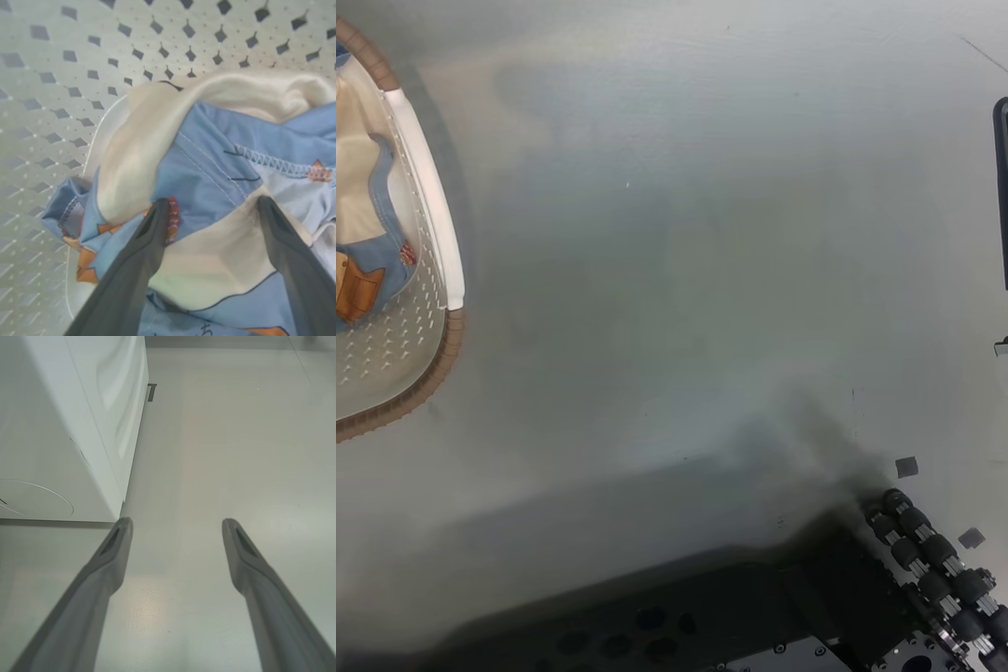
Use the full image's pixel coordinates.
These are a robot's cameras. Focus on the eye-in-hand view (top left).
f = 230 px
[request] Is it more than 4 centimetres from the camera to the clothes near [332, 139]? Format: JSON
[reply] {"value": true}
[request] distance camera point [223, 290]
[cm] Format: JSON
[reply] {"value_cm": 10.2}
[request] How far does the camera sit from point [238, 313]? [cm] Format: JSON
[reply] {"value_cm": 10.9}
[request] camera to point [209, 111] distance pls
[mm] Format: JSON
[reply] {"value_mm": 91}
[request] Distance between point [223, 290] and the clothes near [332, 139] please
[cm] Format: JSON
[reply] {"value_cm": 8.2}
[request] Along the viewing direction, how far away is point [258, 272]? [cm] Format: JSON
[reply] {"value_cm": 9.8}
